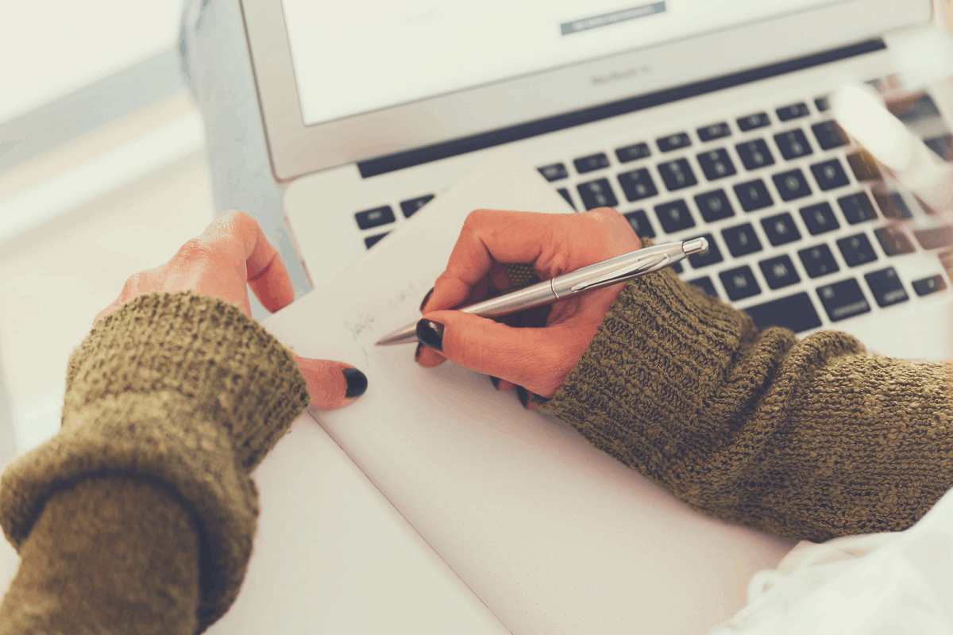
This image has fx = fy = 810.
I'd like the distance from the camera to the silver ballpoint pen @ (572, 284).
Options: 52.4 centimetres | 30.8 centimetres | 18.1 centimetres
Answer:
30.8 centimetres
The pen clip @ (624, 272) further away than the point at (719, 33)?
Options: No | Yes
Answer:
No
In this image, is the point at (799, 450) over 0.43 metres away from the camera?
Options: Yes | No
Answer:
No
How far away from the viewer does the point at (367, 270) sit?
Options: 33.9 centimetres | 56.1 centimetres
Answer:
33.9 centimetres
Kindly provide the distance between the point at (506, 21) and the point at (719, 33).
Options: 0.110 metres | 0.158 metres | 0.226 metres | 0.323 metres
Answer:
0.110 metres
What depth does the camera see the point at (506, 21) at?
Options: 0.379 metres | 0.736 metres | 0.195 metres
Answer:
0.379 metres
